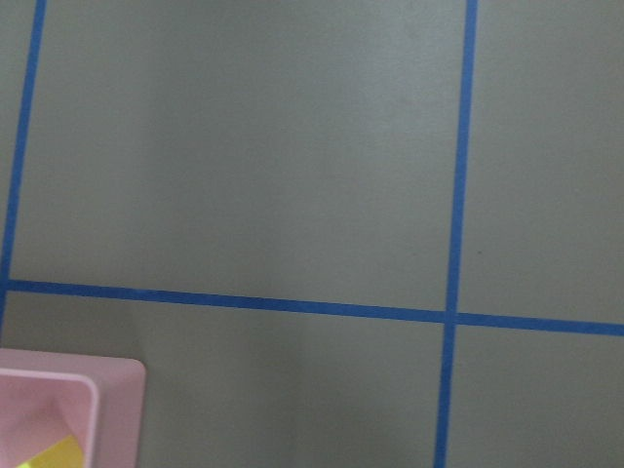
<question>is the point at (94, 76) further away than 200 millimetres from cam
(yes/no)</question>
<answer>Yes</answer>
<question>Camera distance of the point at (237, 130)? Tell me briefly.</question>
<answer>About 406 millimetres.</answer>
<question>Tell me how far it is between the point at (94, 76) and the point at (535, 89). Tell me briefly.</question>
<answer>They're about 402 millimetres apart.</answer>
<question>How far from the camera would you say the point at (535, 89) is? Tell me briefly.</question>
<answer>I'd estimate 402 millimetres.</answer>
